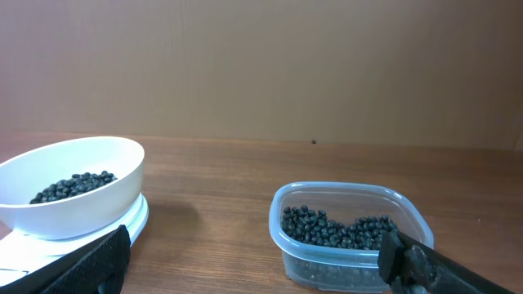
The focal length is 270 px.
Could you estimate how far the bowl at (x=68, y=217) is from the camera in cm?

26.6

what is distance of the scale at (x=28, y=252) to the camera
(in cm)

29.0

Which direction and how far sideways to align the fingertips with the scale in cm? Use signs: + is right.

-25.6

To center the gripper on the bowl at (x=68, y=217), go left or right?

left

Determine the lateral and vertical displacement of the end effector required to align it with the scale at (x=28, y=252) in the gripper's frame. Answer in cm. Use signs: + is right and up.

(-25.6, -15.6)

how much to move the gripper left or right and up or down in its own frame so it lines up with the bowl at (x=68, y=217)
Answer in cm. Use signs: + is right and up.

(-19.4, -10.5)

